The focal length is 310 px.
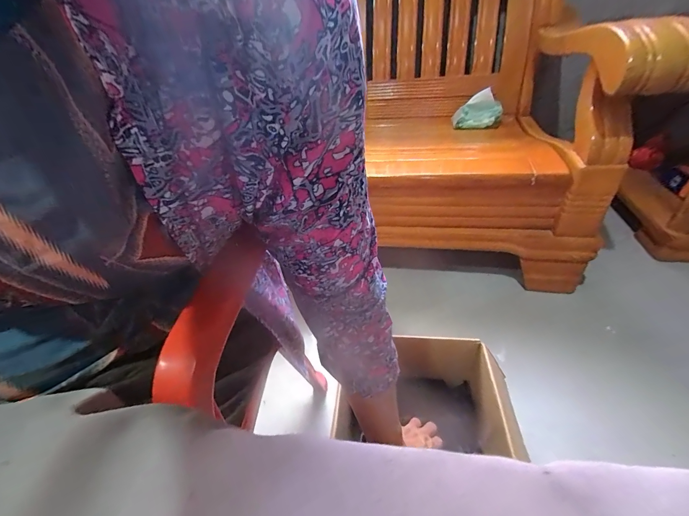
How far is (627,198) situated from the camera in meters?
1.05

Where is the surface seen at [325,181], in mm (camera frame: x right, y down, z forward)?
(-12, -48, 195)

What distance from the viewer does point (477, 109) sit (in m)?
1.00

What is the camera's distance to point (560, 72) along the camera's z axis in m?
1.14

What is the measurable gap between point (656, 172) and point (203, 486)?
4.881ft

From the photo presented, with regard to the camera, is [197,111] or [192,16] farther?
[197,111]

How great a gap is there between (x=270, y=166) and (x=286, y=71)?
4.8 centimetres

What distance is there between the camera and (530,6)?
0.89 m

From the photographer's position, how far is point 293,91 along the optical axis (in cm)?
14.8

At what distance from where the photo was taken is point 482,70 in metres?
1.00

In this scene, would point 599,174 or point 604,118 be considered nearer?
point 604,118

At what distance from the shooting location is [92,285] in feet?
0.61

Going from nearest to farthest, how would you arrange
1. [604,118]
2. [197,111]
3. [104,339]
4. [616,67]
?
[197,111]
[104,339]
[616,67]
[604,118]

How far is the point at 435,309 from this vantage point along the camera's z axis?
1486 millimetres

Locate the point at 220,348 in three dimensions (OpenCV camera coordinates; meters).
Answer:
(-0.079, 0.058, 0.200)

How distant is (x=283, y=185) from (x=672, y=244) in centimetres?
121.9

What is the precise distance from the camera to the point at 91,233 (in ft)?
0.50

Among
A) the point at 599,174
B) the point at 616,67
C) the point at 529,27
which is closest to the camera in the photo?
the point at 616,67

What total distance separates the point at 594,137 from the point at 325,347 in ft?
2.17

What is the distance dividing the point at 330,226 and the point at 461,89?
104.3 cm

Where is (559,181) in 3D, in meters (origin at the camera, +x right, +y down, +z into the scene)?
(0.477, -0.169, 0.693)

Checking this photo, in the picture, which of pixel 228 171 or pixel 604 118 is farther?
pixel 604 118

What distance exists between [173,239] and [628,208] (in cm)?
135.5
